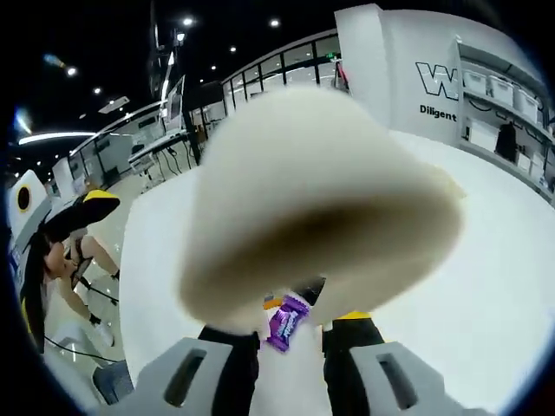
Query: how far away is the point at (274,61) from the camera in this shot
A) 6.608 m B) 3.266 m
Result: B
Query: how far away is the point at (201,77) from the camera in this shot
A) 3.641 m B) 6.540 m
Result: A
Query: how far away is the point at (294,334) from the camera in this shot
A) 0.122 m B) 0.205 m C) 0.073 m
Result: A
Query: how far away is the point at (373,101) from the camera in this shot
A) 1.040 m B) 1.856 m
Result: B
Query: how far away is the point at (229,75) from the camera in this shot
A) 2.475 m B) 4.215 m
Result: B
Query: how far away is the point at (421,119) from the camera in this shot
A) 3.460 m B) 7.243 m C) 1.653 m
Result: C
